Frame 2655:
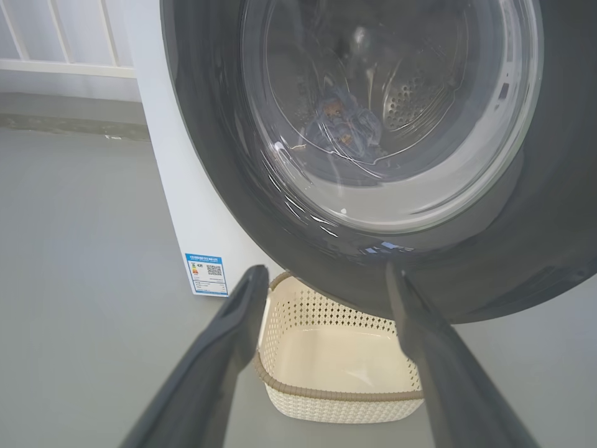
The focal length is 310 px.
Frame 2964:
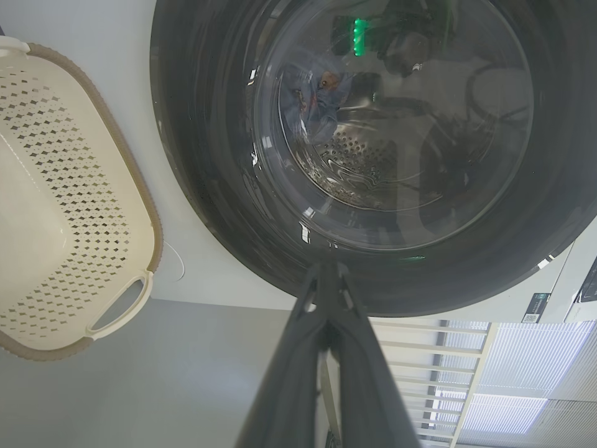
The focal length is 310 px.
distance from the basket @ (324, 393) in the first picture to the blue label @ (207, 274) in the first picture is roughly 33.1 centimeters
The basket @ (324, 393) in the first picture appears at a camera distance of 37.5 centimeters.
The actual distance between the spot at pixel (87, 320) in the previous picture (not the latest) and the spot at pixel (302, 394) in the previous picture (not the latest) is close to 46.9 centimeters.
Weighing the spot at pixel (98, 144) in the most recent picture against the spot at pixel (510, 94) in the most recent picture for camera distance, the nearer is the spot at pixel (510, 94) in the most recent picture.
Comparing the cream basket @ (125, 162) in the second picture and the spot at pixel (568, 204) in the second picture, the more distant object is the cream basket @ (125, 162) in the second picture.
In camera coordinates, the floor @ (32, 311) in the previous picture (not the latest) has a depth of 62.8 centimeters.
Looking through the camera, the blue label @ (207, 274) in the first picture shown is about 61.1 centimeters away.
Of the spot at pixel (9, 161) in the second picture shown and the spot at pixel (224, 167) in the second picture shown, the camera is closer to the spot at pixel (224, 167) in the second picture shown.
